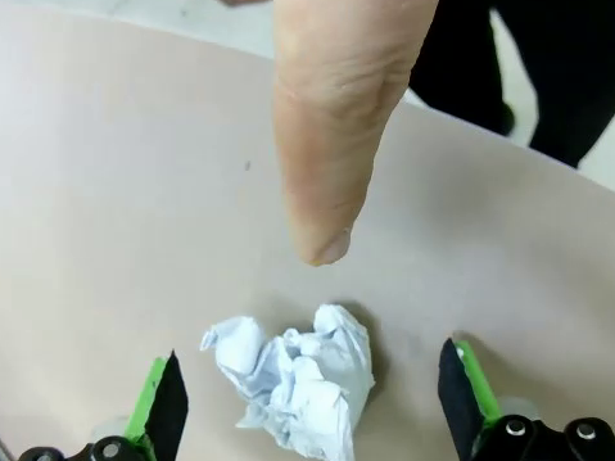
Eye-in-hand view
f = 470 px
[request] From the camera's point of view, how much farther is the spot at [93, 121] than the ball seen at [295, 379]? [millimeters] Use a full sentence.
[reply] The depth of the spot at [93, 121] exceeds that of the ball seen at [295, 379] by 101 millimeters.
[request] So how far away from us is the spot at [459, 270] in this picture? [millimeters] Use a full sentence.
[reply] The z-distance from the camera to the spot at [459, 270] is 152 millimeters.
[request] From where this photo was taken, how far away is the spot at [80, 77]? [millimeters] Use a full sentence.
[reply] Judging by eye, the spot at [80, 77] is 245 millimeters from the camera.
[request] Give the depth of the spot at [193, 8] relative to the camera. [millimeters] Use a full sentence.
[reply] The camera sees the spot at [193, 8] at a depth of 1382 millimeters.
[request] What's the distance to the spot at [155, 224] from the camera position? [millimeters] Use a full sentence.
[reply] The photo places the spot at [155, 224] at a depth of 206 millimeters.
